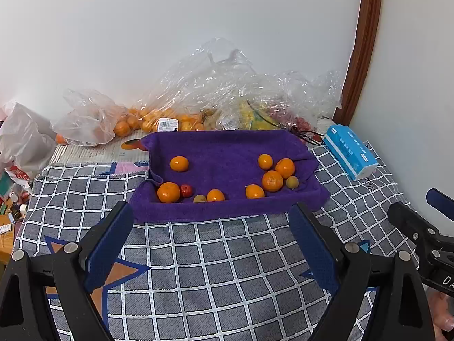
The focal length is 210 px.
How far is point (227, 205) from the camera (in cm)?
34.1
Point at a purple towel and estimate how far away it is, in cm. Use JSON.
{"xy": [225, 155], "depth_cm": 48.3}
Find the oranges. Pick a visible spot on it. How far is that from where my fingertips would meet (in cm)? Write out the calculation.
Where the fingertips would meet: pixel (211, 201), depth: about 13.1 cm
Oranges: pixel (272, 181), depth: about 39.0 cm
Forward = object depth - fingertip depth = 39.0 - 13.1 = 25.9 cm
Right of the fingertips: about 11.8 cm
Down from the fingertips: about 3.2 cm
Total distance = sqrt(forward^2 + right^2 + down^2) = sqrt(25.9^2 + 11.8^2 + 3.2^2) = 28.6 cm
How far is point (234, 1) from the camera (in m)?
0.449
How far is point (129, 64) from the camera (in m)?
0.500
